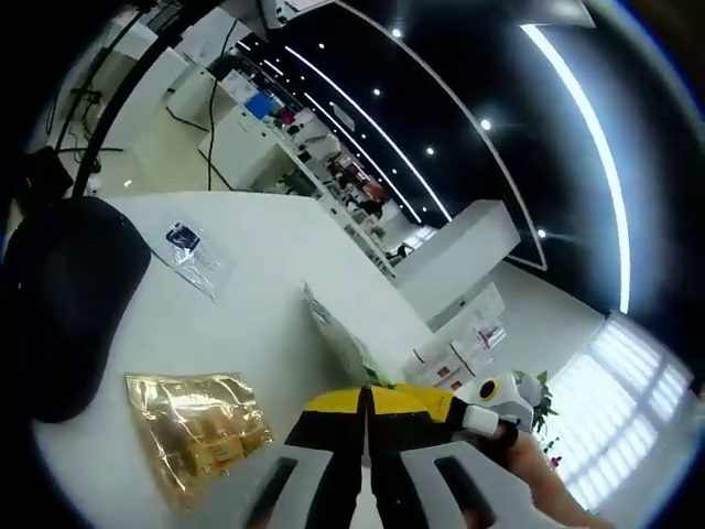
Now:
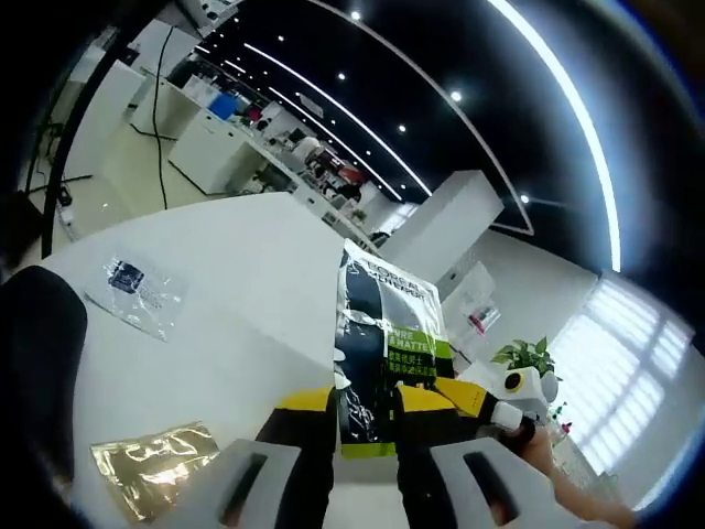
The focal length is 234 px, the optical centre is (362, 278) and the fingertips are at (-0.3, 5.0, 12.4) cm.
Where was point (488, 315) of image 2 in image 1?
[495, 334]
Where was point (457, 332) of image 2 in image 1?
[465, 344]
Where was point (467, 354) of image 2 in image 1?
[471, 365]
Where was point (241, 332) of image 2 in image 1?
[275, 310]
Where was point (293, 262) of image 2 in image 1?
[322, 263]
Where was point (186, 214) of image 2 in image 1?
[234, 199]
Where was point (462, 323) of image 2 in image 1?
[470, 337]
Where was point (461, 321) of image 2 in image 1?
[469, 335]
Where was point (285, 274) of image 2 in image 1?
[316, 272]
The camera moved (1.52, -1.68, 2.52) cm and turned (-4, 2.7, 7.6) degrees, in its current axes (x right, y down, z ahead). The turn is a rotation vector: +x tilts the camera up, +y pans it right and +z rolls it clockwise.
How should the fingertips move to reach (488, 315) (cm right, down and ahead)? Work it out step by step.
Same point in image 1: (495, 334)
Lens distortion: too large to triangulate
Depth ≈ 28.7 cm
Right of the camera ≈ 17.5 cm
Down from the camera ≈ 5.2 cm
From the fingertips = (right, down, depth) - fingertips = (17.5, 5.2, 28.7) - (-0.3, 5.0, 12.4) = (17.8, 0.2, 16.3) cm
Between the fingers? no
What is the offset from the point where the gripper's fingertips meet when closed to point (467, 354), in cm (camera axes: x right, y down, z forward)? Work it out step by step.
Same point in image 1: (471, 365)
Lens distortion: too large to triangulate
Depth ≈ 27.0 cm
Right of the camera ≈ 13.7 cm
Down from the camera ≈ 9.9 cm
From the fingertips = (right, down, depth) - fingertips = (13.7, 9.9, 27.0) - (-0.3, 5.0, 12.4) = (14.0, 4.9, 14.6) cm
Between the fingers? no
